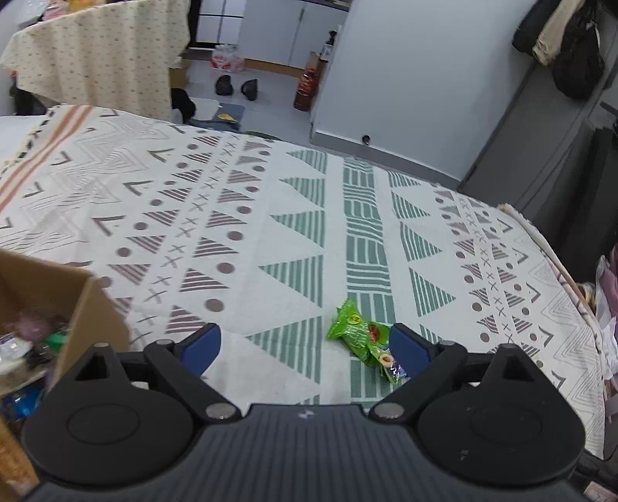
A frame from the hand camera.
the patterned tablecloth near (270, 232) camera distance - 0.338 metres.
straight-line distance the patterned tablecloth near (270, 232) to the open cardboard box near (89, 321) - 0.233 metres.
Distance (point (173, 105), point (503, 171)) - 1.694 metres.
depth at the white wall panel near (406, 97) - 1.201 metres.
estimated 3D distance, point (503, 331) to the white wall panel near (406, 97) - 1.275 metres.
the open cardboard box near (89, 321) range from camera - 0.134 metres.
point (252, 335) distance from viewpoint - 0.248 metres.
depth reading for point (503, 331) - 0.323 metres.
